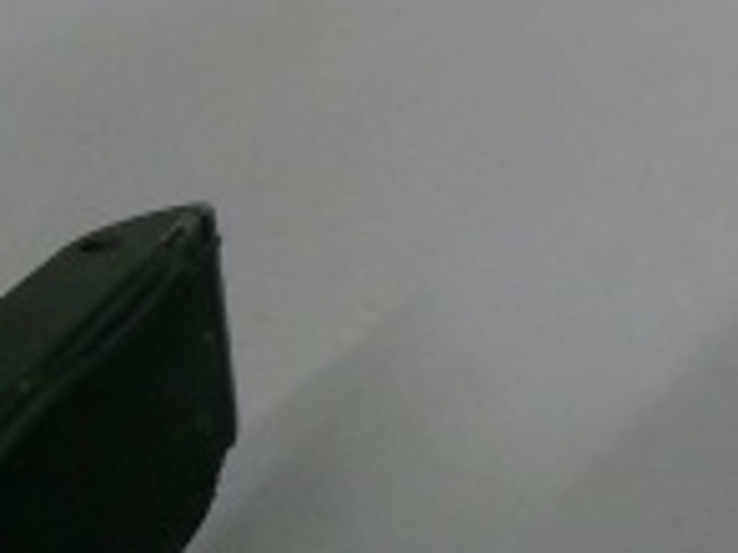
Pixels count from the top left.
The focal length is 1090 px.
- the point at [369, 424] distance from viewpoint (millimeters): 122
- the point at [238, 344] z distance from camera (millimeters): 128
- measured depth of the point at [379, 314] (millimeters): 128
